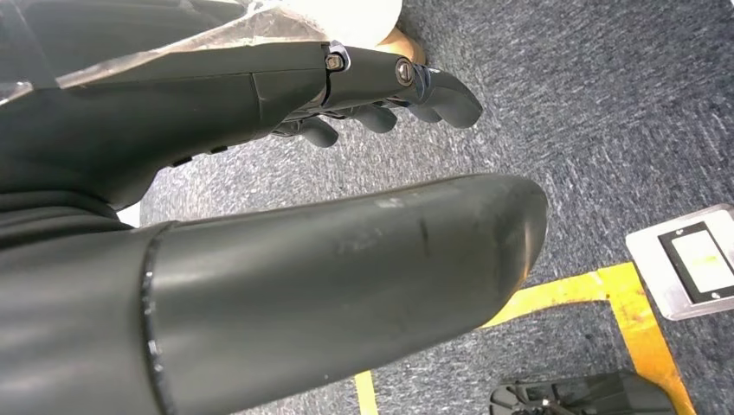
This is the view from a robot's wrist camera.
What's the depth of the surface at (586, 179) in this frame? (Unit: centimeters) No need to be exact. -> That's 38 cm.
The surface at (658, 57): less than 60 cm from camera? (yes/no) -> yes
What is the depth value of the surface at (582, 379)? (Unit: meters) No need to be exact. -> I'd estimate 0.36 m.
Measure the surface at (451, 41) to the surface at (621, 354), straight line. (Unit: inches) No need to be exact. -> It's about 16 in.
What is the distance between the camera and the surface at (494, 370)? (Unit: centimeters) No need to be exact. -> The camera is 42 cm from the surface at (494, 370).
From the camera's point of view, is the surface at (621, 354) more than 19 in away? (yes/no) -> no
